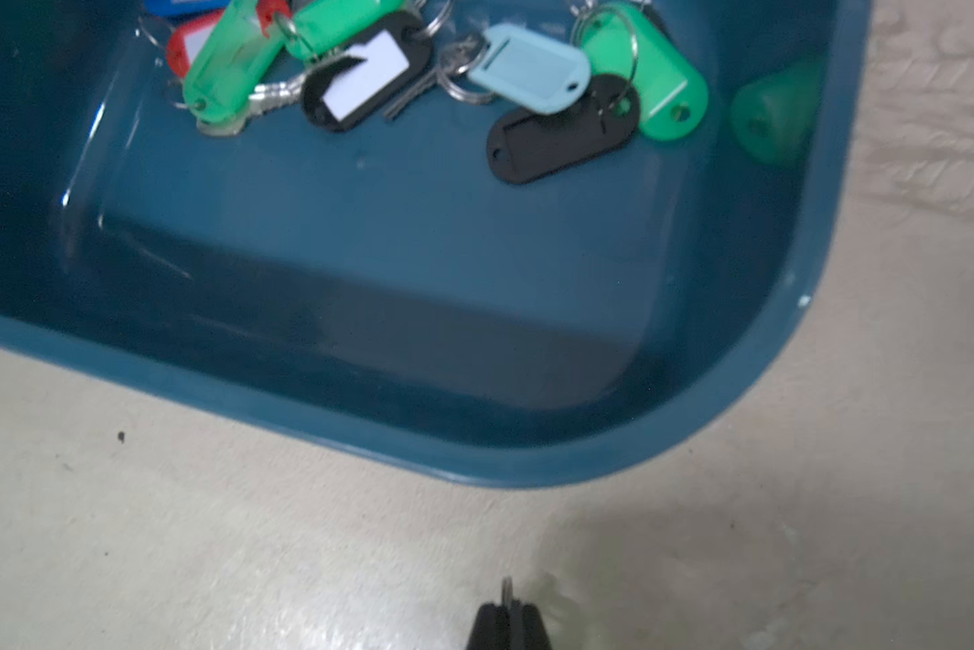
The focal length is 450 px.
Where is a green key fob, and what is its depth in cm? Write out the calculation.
Pixel: (669, 82)
Edge pixels: (591, 16), (694, 128)
Span in the image = sqrt((694 - 591)**2 + (128 - 16)**2) = 152 px
Actual span ~ 5.0 cm
Distance = focal length * actual span / span in the image = 450 * 5.0 / 152 = 14.8 cm
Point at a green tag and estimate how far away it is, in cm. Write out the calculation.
Pixel: (240, 51)
Edge pixels: (197, 118), (259, 20)
Span in the image = sqrt((259 - 197)**2 + (118 - 20)**2) = 116 px
Actual span ~ 4.1 cm
Distance = focal length * actual span / span in the image = 450 * 4.1 / 116 = 15.9 cm
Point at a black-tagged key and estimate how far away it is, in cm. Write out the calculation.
Pixel: (535, 146)
Edge pixels: (488, 160), (638, 99)
Span in the image = sqrt((638 - 488)**2 + (160 - 99)**2) = 162 px
Actual span ~ 5.0 cm
Distance = focal length * actual span / span in the image = 450 * 5.0 / 162 = 13.9 cm
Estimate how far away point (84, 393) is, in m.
0.16
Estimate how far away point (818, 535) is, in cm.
12.0
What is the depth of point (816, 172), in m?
0.07
